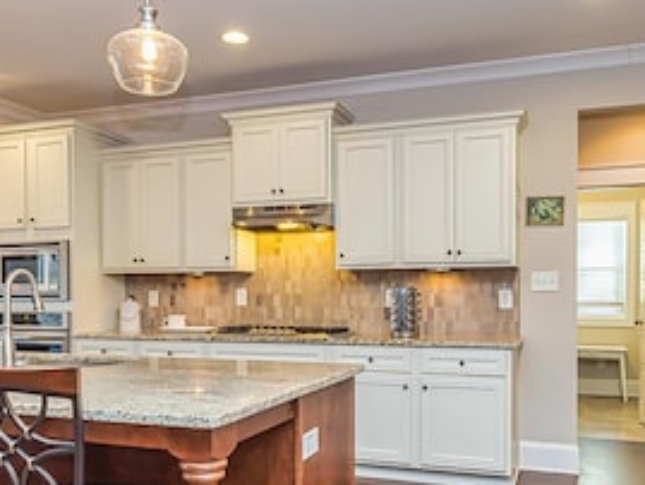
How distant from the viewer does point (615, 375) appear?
7.22m

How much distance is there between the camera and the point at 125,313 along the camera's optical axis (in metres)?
5.24

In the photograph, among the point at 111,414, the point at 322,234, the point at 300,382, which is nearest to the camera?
the point at 111,414

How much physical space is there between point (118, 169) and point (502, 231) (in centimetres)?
287

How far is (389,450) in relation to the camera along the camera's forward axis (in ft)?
13.1

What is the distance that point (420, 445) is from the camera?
3.91m

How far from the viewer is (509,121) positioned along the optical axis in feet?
13.6

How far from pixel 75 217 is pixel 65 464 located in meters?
2.97

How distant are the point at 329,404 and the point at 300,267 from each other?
2.66m

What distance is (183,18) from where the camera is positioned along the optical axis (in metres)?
3.80

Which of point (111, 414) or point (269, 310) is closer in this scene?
point (111, 414)

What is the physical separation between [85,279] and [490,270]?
2.92 metres

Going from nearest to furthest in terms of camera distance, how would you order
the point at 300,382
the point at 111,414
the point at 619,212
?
1. the point at 111,414
2. the point at 300,382
3. the point at 619,212

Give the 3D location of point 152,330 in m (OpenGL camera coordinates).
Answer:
(-1.34, -0.71, -5.29)

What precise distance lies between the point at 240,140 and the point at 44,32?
132 cm

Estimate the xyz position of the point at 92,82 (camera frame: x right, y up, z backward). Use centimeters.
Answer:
(-162, 110, -496)

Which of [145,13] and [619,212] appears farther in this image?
[619,212]

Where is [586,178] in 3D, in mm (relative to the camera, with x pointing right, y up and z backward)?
(2020, 465, -5147)

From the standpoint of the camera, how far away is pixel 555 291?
430 cm

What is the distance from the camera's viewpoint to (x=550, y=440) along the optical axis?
4224mm

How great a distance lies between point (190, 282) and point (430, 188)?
2079mm

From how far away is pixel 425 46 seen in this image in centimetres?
422

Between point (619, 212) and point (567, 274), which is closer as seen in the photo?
point (567, 274)
